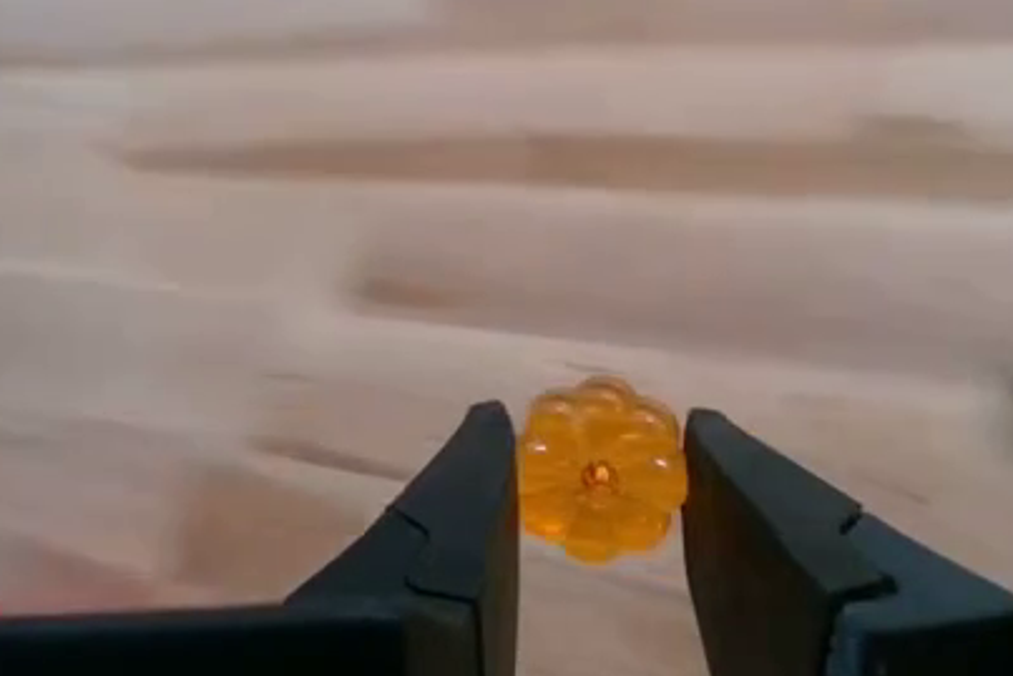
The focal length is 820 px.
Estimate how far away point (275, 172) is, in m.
0.279
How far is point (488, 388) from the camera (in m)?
0.228
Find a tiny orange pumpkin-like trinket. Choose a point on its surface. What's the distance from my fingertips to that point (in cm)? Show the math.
Where the fingertips would meet: at (620, 441), depth ≈ 10.9 cm
Tiny orange pumpkin-like trinket: at (602, 466), depth ≈ 9.8 cm
Ahead = object depth − fingertip depth = 9.8 − 10.9 = -1.1 cm
Right of the fingertips ≈ -0.3 cm
Down from the fingertips ≈ 0.1 cm
Distance = √(ahead² + right² + down²) = √((-1.1)² + (-0.3)² + 0.1²) = 1.1 cm
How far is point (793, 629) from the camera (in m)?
0.069
